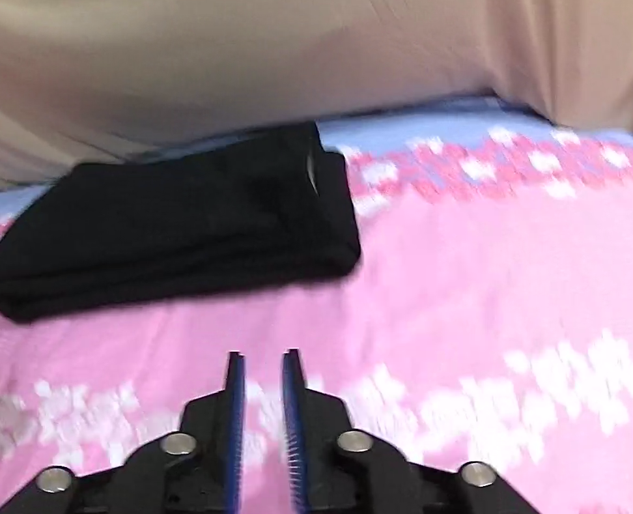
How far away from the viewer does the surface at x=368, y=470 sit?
About 7.0 centimeters
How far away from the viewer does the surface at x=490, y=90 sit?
About 44.3 centimeters
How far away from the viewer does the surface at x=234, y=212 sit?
About 27.6 centimeters
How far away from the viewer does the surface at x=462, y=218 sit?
About 32.3 centimeters
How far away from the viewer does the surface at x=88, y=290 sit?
About 25.8 centimeters
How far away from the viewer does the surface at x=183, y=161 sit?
About 36.0 centimeters
